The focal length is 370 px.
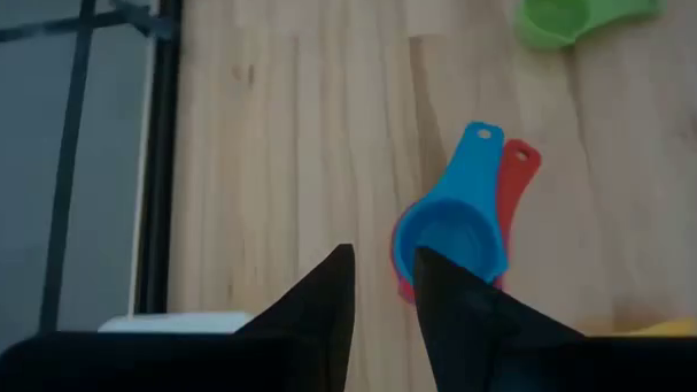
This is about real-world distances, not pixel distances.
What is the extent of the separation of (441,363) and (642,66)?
368mm

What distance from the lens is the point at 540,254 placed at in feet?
0.989

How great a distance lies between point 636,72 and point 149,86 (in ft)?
1.542

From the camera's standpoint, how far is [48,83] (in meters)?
1.598

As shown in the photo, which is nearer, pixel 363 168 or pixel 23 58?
pixel 363 168

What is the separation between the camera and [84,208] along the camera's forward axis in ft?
4.665

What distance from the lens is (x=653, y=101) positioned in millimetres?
311

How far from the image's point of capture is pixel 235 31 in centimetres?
41.0

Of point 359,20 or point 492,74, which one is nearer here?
point 492,74

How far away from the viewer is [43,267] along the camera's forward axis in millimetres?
1397

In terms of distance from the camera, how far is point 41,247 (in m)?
1.417

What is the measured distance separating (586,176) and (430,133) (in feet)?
0.448

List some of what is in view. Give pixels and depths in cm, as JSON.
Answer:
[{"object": "light blue cup", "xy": [452, 228], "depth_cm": 27.8}, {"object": "red cup", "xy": [514, 176], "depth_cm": 27.0}]

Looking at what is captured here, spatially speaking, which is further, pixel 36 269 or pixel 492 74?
pixel 36 269

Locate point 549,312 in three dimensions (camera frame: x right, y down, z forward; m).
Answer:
(0.161, 0.093, 0.291)

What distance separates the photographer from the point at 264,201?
0.358 m

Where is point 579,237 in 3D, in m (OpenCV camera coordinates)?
(0.190, 0.034, 0.299)

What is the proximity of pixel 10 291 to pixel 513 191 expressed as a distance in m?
1.820
